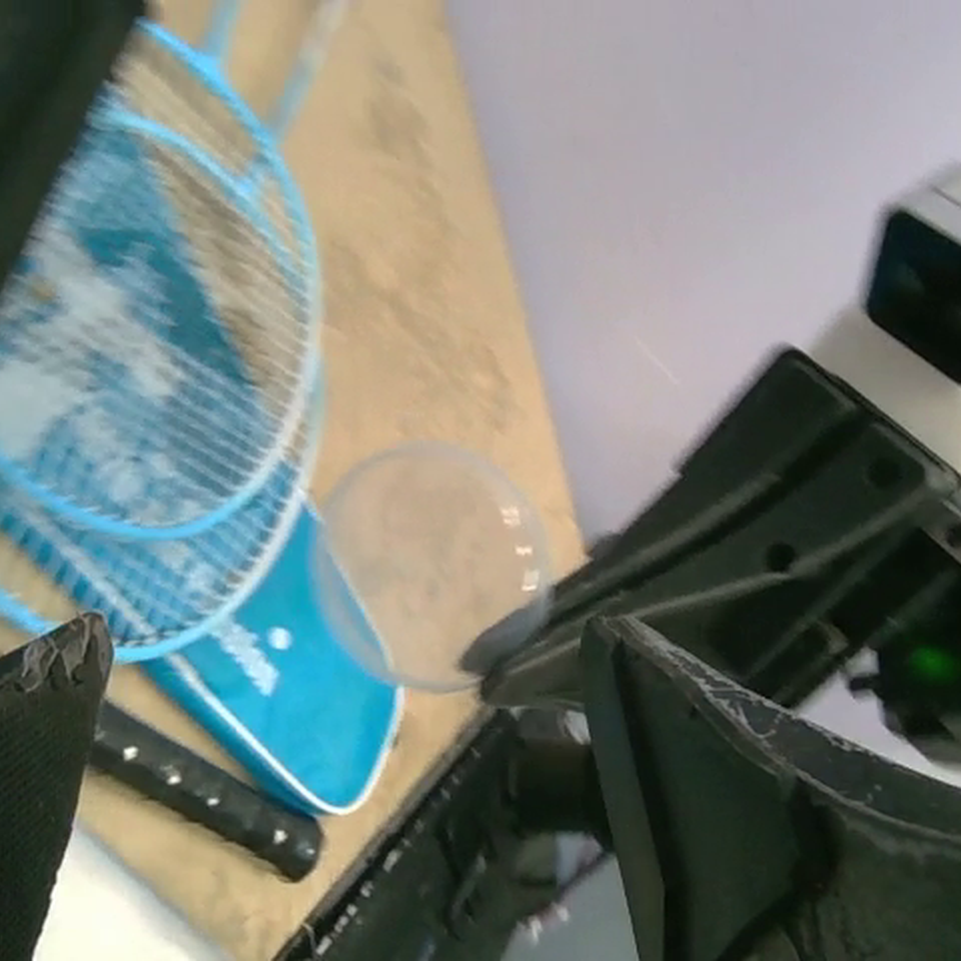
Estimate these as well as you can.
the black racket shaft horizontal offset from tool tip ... Left: 0.095 m
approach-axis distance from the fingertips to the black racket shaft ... 0.064 m
